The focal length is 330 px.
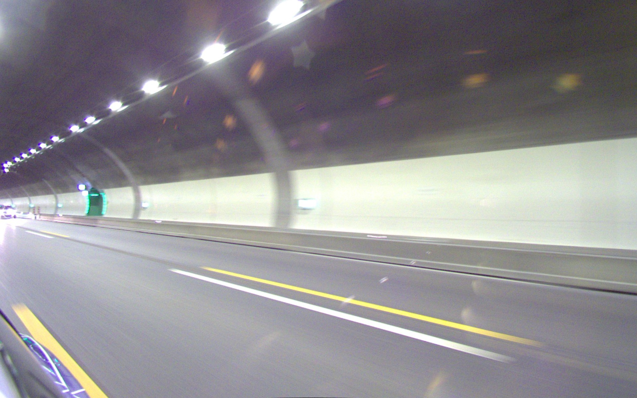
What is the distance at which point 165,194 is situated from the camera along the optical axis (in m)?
27.4

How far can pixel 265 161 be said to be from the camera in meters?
18.3

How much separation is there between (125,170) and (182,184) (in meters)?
9.27

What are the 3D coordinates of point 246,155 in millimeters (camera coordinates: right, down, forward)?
(-3913, -2393, 19124)

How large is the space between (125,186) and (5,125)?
10379mm

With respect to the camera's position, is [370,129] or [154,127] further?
[154,127]

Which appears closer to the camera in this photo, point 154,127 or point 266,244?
point 266,244

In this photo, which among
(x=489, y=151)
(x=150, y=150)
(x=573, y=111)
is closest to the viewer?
(x=573, y=111)

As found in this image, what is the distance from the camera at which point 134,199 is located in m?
31.6

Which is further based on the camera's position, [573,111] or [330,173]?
[330,173]

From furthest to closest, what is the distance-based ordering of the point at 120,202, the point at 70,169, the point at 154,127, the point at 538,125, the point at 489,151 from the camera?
1. the point at 70,169
2. the point at 120,202
3. the point at 154,127
4. the point at 489,151
5. the point at 538,125

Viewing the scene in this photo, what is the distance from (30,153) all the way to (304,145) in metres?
41.2

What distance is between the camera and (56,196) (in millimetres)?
50271

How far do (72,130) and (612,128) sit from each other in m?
34.4

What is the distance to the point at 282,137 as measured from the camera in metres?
16.5

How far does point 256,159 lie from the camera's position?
18.8m

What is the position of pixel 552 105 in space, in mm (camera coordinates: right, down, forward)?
(6913, -2604, 9580)

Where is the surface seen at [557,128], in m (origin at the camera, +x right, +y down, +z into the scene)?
(7.21, -2.00, 9.77)

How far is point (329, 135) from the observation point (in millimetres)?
14783

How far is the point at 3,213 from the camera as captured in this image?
38292mm

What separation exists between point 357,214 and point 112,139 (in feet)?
73.4

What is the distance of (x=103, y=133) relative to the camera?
26325 millimetres

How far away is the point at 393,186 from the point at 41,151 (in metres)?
40.9
